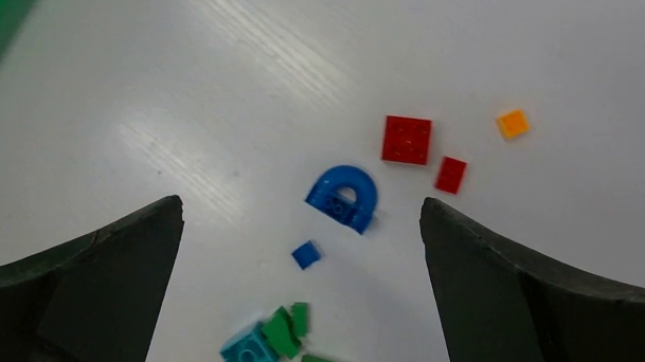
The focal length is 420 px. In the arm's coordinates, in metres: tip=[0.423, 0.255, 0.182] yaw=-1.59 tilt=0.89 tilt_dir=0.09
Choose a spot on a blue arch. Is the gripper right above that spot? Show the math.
Blue arch: at (343, 197)
Where the gripper would land: (337, 183)
Error right in the picture: about 0.004 m
Error up in the picture: about -0.010 m
Picture right, in the arm's axes = (cos(yaw), sin(yaw)) = (cos(-1.59), sin(-1.59)) = (-0.019, -1.000)
Picture up, in the arm's axes = (-sin(yaw), cos(yaw)) = (1.000, -0.019)
Move = error right * picture right + error up * picture up = 0.004 * (-0.019, -1.000) + (-0.010) * (1.000, -0.019) = (-0.010, -0.004) m
New position = tip + move = (0.423, 0.255) + (-0.010, -0.004) = (0.413, 0.251) m
Distance to move = sqrt((-0.010)^2 + (-0.004)^2) = 0.011 m
Lined up (within 0.02 m)? 0.011 < 0.02, so yes
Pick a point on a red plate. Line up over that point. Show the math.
Red plate: at (407, 139)
Where the gripper would land: (337, 183)
Error right in the picture: about 0.048 m
Error up in the picture: about 0.031 m
Picture right, in the arm's axes = (cos(yaw), sin(yaw)) = (cos(-1.59), sin(-1.59)) = (-0.019, -1.000)
Picture up, in the arm's axes = (-sin(yaw), cos(yaw)) = (1.000, -0.019)
Move = error right * picture right + error up * picture up = 0.048 * (-0.019, -1.000) + 0.031 * (1.000, -0.019) = (0.030, -0.049) m
New position = tip + move = (0.423, 0.255) + (0.030, -0.049) = (0.453, 0.206) m
Distance to move = sqrt(0.030^2 + (-0.049)^2) = 0.057 m
Lined up before moving (within 0.02 m)? 0.057 >= 0.02, so no
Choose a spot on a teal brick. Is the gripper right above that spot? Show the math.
Teal brick: at (248, 354)
Where the gripper would land: (337, 183)
Error right in the picture: about -0.066 m
Error up in the picture: about -0.127 m
Picture right, in the arm's axes = (cos(yaw), sin(yaw)) = (cos(-1.59), sin(-1.59)) = (-0.019, -1.000)
Picture up, in the arm's axes = (-sin(yaw), cos(yaw)) = (1.000, -0.019)
Move = error right * picture right + error up * picture up = -0.066 * (-0.019, -1.000) + (-0.127) * (1.000, -0.019) = (-0.126, 0.068) m
New position = tip + move = (0.423, 0.255) + (-0.126, 0.068) = (0.297, 0.323) m
Distance to move = sqrt((-0.126)^2 + 0.068^2) = 0.143 m
Lined up (within 0.02 m)? 0.143 >= 0.02, so no
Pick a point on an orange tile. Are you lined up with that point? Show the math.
Orange tile: at (513, 123)
Where the gripper would land: (337, 183)
Error right in the picture: about 0.122 m
Error up in the picture: about 0.042 m
Picture right, in the arm's axes = (cos(yaw), sin(yaw)) = (cos(-1.59), sin(-1.59)) = (-0.019, -1.000)
Picture up, in the arm's axes = (-sin(yaw), cos(yaw)) = (1.000, -0.019)
Move = error right * picture right + error up * picture up = 0.122 * (-0.019, -1.000) + 0.042 * (1.000, -0.019) = (0.040, -0.123) m
New position = tip + move = (0.423, 0.255) + (0.040, -0.123) = (0.463, 0.132) m
Distance to move = sqrt(0.040^2 + (-0.123)^2) = 0.129 m
Lined up (within 0.02 m)? 0.129 >= 0.02, so no
